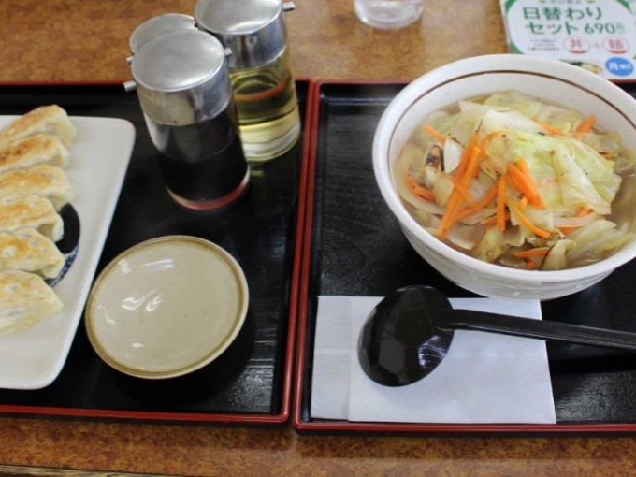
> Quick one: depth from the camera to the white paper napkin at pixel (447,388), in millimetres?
524
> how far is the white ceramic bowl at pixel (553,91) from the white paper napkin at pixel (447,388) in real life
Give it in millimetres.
196
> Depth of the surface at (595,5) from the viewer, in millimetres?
791
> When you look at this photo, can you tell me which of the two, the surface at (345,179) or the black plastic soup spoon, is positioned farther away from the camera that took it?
surface at (345,179)
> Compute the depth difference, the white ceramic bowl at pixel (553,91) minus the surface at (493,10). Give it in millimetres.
-214
